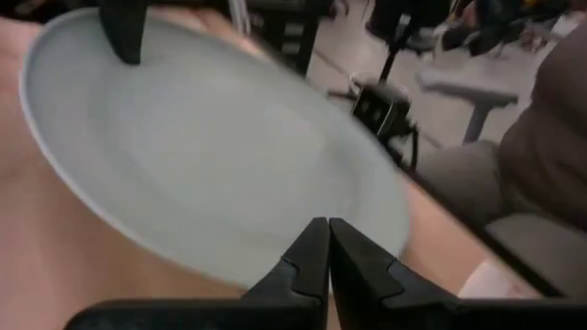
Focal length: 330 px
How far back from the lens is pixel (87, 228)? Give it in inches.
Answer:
7.5
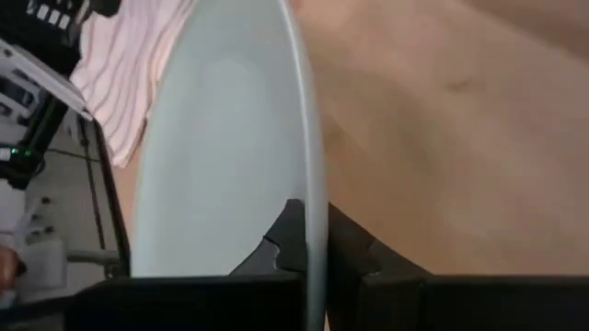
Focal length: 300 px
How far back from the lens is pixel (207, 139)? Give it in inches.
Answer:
7.9
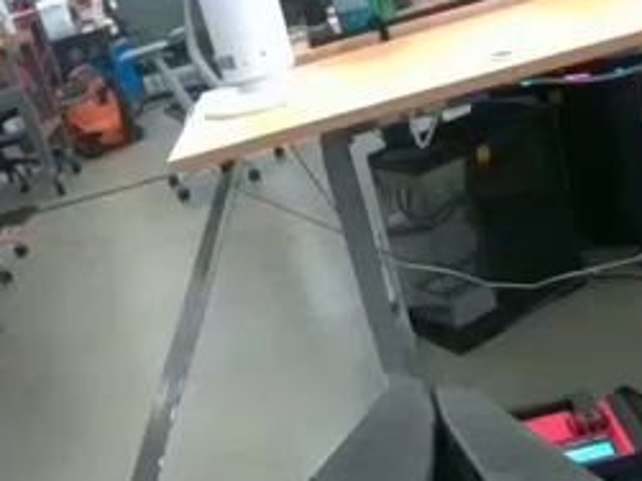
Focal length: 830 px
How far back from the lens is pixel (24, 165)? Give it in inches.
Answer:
188.6
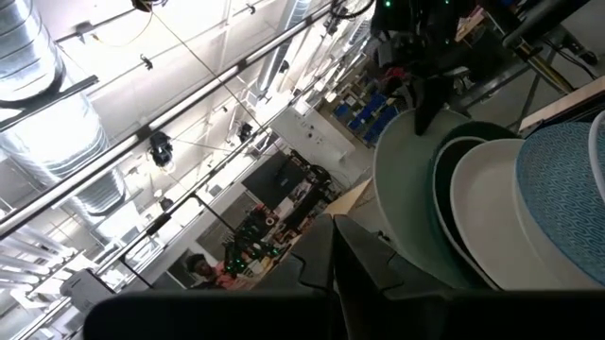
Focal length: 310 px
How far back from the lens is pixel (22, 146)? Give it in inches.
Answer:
83.4
